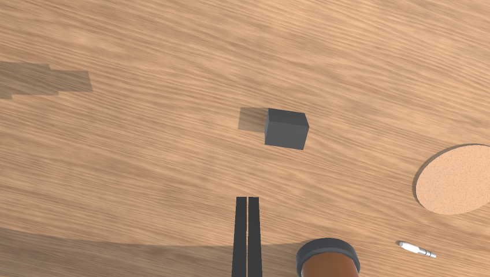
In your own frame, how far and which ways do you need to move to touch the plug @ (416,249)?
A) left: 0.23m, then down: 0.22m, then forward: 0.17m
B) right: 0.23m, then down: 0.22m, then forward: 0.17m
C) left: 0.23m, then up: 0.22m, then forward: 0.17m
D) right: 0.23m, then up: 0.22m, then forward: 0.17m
B

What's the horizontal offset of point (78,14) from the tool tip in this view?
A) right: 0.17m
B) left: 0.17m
B

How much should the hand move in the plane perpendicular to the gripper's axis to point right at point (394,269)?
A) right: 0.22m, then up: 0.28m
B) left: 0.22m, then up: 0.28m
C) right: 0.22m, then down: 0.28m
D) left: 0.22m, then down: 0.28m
C

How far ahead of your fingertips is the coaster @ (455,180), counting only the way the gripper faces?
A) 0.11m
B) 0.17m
B

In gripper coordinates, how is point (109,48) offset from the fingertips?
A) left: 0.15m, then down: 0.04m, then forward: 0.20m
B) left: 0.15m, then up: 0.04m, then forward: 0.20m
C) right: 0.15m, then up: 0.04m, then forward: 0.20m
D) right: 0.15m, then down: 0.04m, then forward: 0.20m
B

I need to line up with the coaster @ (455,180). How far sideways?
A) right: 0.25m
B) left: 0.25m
A

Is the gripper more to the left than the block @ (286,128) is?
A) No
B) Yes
B

